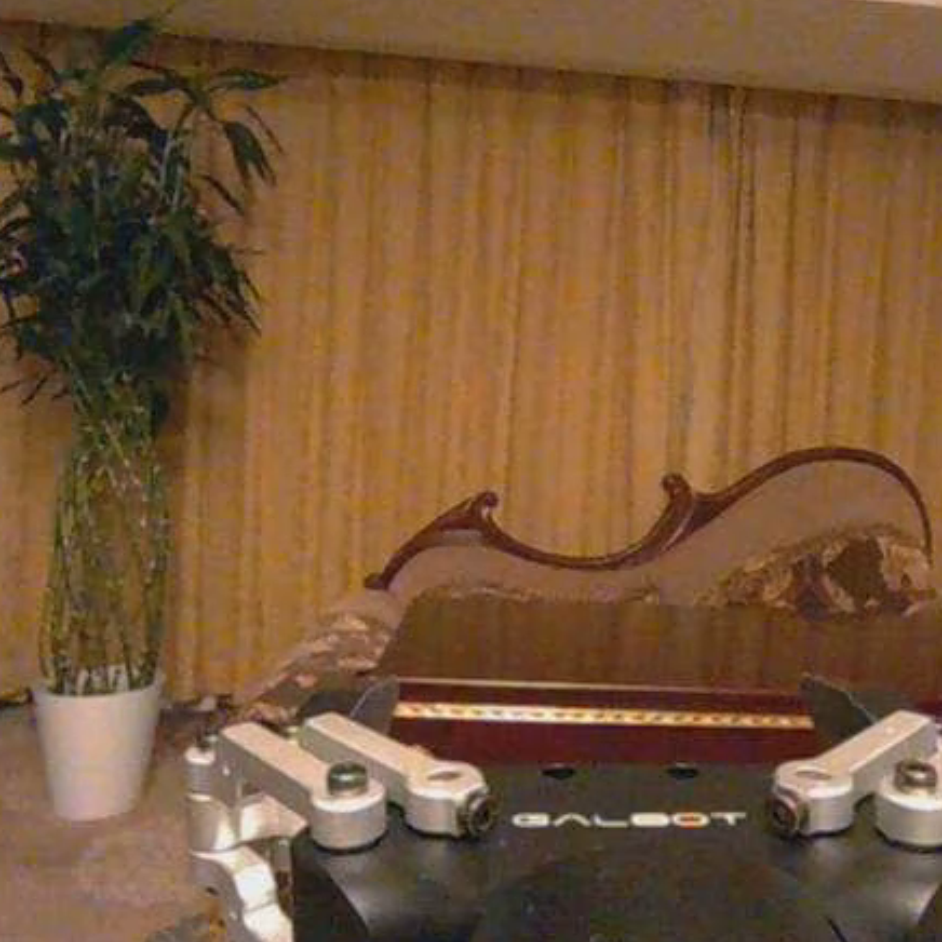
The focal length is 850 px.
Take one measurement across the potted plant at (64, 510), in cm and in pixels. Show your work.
True span ≈ 223.8 cm
Opposite edges: (47, 777), (95, 42)
Span in the image = √((95 - 47)² + (777 - 42)²) = 737 px
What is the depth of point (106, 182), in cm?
215.0
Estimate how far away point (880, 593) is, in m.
2.29
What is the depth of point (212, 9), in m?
2.54
